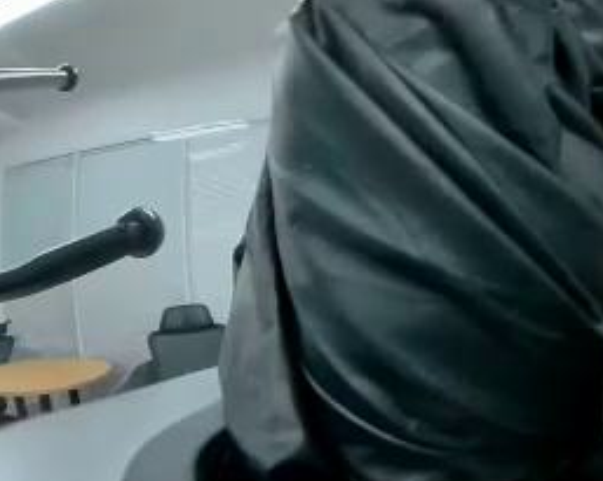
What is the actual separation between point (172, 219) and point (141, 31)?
169.5 cm

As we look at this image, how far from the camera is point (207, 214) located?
277.7 centimetres

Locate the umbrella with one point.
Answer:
(446, 261)

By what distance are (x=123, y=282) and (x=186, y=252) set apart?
2.017ft

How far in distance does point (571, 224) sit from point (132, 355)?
3258 mm

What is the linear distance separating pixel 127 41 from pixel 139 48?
0.14 meters

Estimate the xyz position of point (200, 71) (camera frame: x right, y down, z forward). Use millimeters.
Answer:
(-911, -1355, 2897)

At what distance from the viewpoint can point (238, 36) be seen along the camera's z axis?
284.5 cm

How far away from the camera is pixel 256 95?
9.070 ft

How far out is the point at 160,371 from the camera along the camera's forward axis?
8.069 feet

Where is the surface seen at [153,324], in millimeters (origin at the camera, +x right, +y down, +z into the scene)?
(-1128, 639, 2834)

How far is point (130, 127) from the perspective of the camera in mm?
3006

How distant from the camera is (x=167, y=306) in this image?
9.237 ft

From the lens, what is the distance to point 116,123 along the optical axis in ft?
10.00

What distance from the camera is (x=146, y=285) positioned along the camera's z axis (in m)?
2.86
